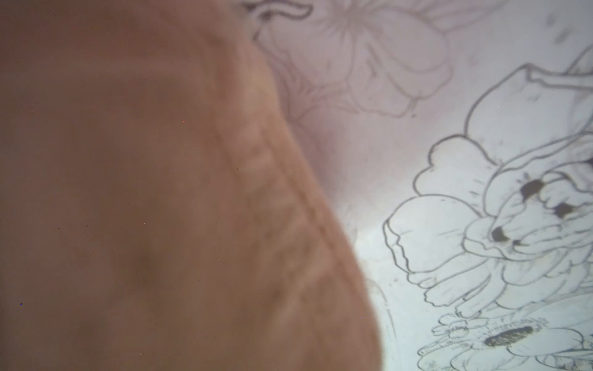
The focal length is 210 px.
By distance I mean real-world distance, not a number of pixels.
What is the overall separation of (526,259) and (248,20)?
0.418ft

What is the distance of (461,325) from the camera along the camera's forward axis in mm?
106

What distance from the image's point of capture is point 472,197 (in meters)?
0.070

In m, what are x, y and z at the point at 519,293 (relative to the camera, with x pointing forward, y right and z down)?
(0.093, 0.102, 0.047)

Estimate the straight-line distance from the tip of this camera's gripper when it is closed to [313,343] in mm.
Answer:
20

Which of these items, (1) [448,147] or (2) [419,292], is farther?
(2) [419,292]

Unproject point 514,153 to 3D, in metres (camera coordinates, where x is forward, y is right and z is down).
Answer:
(0.063, 0.067, -0.008)

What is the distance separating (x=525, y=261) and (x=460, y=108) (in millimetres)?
73

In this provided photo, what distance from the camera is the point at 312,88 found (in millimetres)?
56

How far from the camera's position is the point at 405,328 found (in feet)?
0.357

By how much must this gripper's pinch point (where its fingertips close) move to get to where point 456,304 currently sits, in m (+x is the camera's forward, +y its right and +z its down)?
(0.003, 0.077, 0.003)

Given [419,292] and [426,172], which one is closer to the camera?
[426,172]

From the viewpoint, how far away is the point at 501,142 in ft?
0.201

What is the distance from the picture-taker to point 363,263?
0.087 meters

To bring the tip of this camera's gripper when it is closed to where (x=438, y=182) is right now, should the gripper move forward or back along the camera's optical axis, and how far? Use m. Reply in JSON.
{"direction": "back", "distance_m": 0.027}

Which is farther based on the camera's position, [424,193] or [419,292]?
[419,292]

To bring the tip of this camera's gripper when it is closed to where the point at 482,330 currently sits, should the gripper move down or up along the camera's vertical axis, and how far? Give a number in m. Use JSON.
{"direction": "down", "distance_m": 0.021}

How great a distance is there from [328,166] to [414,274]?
6.3 cm

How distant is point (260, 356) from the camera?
0.064m

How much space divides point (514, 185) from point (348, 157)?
0.056 metres

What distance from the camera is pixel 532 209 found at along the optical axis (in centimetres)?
7.2

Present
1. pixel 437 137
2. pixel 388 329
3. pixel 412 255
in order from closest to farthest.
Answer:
pixel 437 137
pixel 412 255
pixel 388 329

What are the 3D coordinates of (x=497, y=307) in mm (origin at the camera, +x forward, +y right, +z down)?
(99, 97, 56)

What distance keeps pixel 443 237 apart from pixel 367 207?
3.3cm

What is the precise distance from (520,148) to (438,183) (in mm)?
23

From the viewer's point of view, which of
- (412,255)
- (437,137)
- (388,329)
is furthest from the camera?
(388,329)

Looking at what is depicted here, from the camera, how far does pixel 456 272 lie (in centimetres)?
8.8
